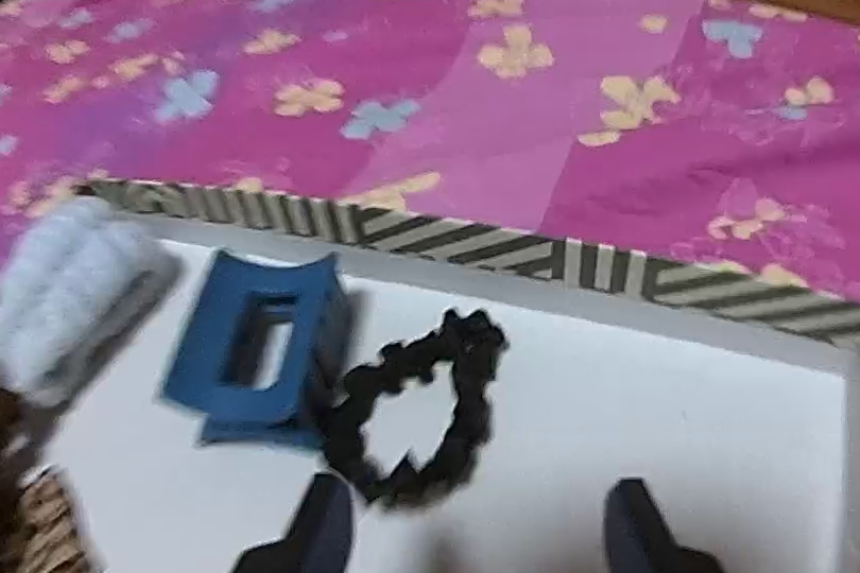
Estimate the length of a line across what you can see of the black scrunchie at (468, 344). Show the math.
True size ≈ 5.0 cm
Edge pixels: (382, 350), (469, 477)
Size in the image = √((469 − 382)² + (477 − 350)²) = 154 px
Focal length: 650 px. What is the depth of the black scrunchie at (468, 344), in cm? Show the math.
Distance from the camera = focal length × true size ÷ size in the image = 650 × 5.0 ÷ 154 = 21.1 cm
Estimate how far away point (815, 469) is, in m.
0.180
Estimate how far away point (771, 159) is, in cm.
25.8
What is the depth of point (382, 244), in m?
0.228
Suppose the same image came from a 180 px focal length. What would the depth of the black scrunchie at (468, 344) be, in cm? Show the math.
Distance from the camera = focal length × true size ÷ size in the image = 180 × 5.0 ÷ 154 = 5.8 cm
